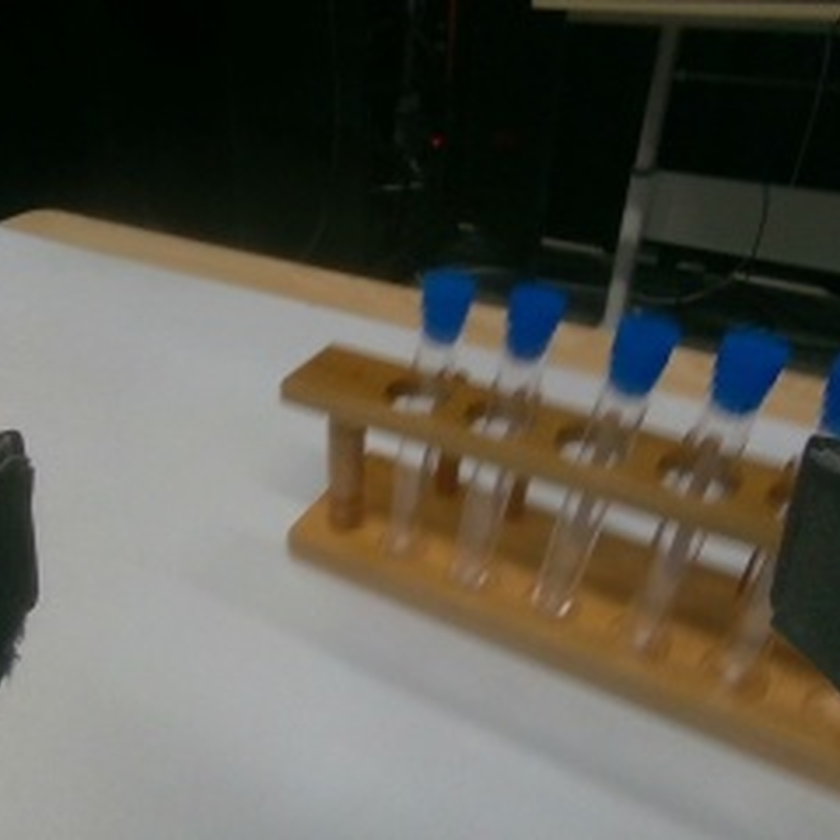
max dimension of the blue cap at (754, 351) (cm)	2.4
width across the blue cap at (754, 351) (cm)	1.5
the racked blue-capped tube at (649, 337) distance to camera (cm)	20.6
